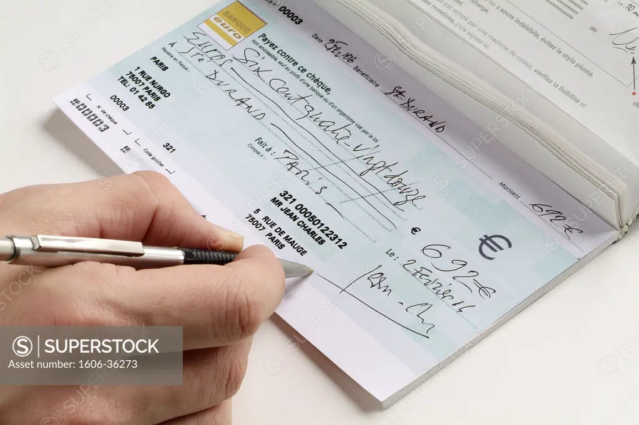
Weighing pixel [379, 128] against the pen clip located at [85, 245] for camera distance, the nearer is the pen clip located at [85, 245].
From the pen grip located at [207, 257] to pixel [71, 209] it is 5.4 cm.
Comparing the pen grip located at [207, 257] with pixel [343, 125], the object at greater depth is pixel [343, 125].
Between pixel [71, 209] and pixel [37, 139], the more distant from the lens is pixel [37, 139].
The actual distance between pixel [343, 125] and the pen clip located at [85, 245] is close to 17.2 cm.
The vector from pixel [37, 139] to pixel [379, 128] has a length of 16.5 cm.
